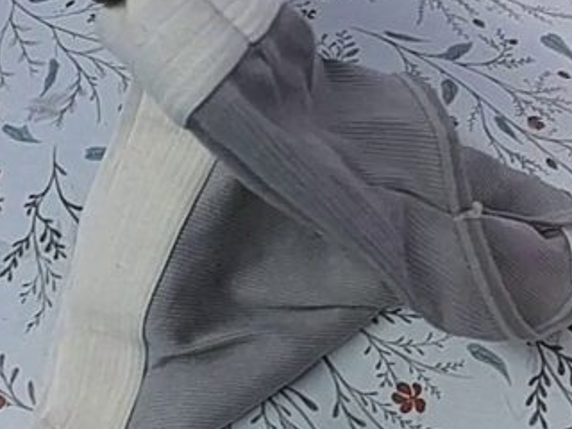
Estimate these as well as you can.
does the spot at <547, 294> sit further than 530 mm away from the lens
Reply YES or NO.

NO

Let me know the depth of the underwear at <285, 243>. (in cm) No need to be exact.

Around 24 cm.

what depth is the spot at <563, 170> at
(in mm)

I'd say 304 mm.

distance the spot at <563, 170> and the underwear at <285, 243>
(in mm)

About 166 mm, straight-line.

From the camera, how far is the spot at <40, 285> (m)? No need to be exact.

Somewhere near 0.27 m.

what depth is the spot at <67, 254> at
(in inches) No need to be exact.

The depth is 11 in.

